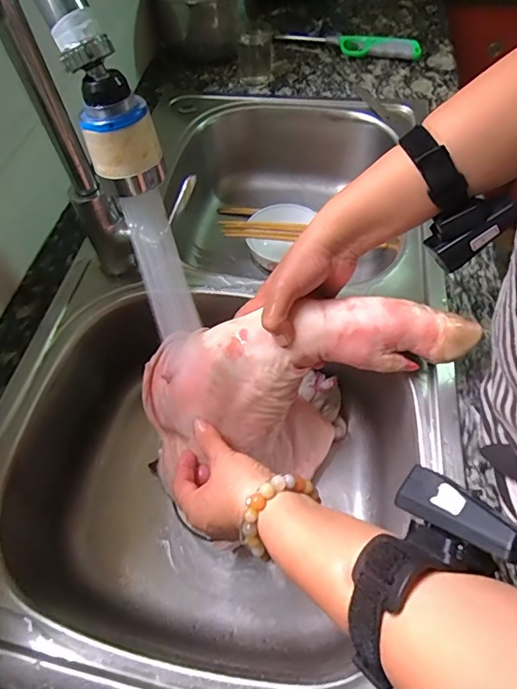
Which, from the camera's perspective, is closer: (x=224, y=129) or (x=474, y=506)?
(x=474, y=506)

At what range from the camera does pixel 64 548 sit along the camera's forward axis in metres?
0.491

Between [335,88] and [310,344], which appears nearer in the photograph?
[310,344]

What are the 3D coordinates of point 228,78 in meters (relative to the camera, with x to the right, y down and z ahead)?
(-0.051, -0.458, 0.734)

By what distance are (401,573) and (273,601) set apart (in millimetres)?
278

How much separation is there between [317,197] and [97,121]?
1.979 ft

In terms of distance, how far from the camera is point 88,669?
334 mm

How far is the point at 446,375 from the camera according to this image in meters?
0.438

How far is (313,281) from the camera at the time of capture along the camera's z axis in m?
0.389

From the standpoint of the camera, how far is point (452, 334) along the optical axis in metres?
0.411

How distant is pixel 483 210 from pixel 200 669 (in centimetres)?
39.4

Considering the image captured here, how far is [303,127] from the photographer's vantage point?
720 millimetres

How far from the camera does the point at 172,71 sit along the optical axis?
759mm

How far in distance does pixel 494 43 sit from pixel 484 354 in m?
1.019

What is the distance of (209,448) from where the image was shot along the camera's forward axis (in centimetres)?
39.1

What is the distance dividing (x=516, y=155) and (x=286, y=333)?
0.708 feet

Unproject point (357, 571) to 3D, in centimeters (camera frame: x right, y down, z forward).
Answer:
(5.4, 12.5, 27.5)

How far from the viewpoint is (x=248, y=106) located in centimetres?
69.0

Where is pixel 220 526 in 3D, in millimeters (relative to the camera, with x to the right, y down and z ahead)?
(-29, 134, 358)

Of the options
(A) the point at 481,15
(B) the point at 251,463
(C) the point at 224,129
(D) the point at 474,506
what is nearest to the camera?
(D) the point at 474,506

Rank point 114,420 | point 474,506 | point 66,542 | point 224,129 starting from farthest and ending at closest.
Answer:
point 224,129 → point 114,420 → point 66,542 → point 474,506

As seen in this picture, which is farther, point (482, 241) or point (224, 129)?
point (224, 129)

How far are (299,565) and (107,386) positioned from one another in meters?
0.330
